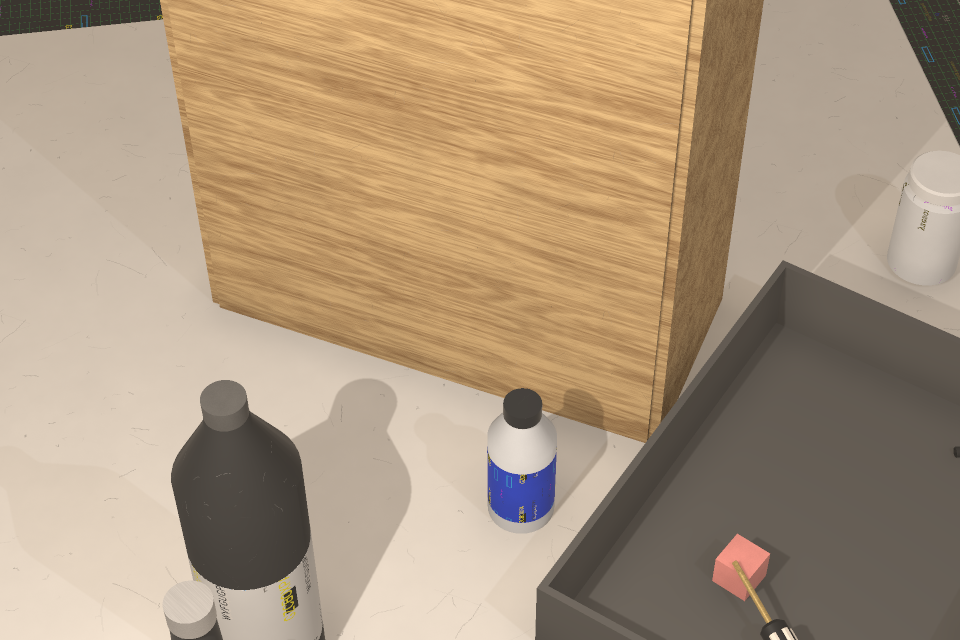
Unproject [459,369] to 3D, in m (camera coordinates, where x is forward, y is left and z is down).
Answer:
(1.549, 0.018, 0.043)

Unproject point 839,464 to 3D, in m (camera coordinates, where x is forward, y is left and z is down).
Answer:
(1.499, -0.300, 0.120)

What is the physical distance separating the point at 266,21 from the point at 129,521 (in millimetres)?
428

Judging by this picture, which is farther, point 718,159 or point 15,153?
point 15,153

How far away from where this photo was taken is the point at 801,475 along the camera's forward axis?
1.492 m

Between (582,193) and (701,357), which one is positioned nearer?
(582,193)

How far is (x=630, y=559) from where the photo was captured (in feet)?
4.716

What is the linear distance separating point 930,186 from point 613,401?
1.109ft

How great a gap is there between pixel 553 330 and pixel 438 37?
29.1cm

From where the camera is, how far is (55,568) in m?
1.439

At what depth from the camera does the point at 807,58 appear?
1.848 metres

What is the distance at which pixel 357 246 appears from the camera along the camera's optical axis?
4.870 ft

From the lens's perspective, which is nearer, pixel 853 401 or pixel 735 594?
pixel 735 594

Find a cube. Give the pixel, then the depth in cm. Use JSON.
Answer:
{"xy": [747, 561], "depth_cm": 139.9}

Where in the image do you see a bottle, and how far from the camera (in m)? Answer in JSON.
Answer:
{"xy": [247, 521], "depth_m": 1.184}

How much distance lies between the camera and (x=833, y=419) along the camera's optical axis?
1.531m

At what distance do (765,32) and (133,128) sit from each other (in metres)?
0.657

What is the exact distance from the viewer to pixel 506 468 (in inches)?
55.04

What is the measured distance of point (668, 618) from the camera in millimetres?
1401
